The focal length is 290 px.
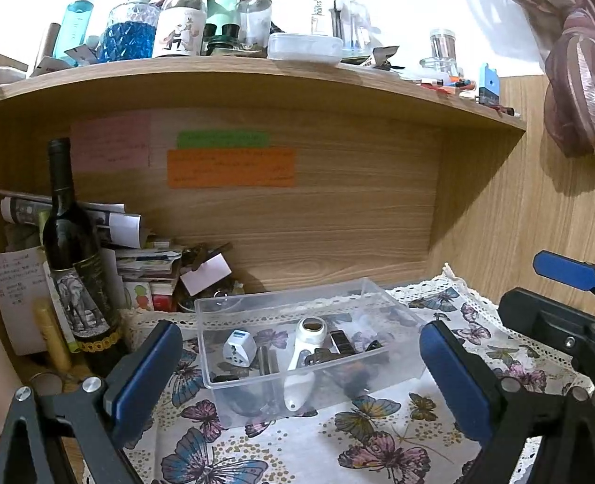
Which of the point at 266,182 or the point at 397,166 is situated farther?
the point at 397,166

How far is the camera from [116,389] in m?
0.063

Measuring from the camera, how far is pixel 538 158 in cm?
31.3

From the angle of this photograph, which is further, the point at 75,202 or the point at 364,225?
the point at 364,225

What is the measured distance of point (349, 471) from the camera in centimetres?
20.0

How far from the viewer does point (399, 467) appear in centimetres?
19.8

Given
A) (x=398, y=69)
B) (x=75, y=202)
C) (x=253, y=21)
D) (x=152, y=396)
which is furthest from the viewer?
(x=398, y=69)

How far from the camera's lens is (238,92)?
30.0 centimetres

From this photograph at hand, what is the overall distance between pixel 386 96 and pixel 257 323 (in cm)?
35.8

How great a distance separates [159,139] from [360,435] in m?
0.473

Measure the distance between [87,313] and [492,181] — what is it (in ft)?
2.044

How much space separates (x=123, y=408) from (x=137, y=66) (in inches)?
9.62

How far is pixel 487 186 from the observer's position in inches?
16.79

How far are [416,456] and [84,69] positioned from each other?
1.544ft

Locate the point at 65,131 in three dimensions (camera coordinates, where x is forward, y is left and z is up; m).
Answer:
(0.329, 0.376, 0.178)

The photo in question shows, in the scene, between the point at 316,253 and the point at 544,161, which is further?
the point at 316,253

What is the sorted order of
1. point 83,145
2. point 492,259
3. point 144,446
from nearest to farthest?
point 144,446, point 83,145, point 492,259

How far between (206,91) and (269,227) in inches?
10.10

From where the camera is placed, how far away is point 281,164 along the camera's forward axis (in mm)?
461

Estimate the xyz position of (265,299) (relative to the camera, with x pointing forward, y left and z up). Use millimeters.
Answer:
(391, 44, -79)

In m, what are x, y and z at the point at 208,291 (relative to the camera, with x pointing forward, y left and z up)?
(0.416, 0.134, -0.074)

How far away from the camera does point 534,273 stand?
33.7 centimetres

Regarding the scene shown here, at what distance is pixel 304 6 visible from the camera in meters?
0.358
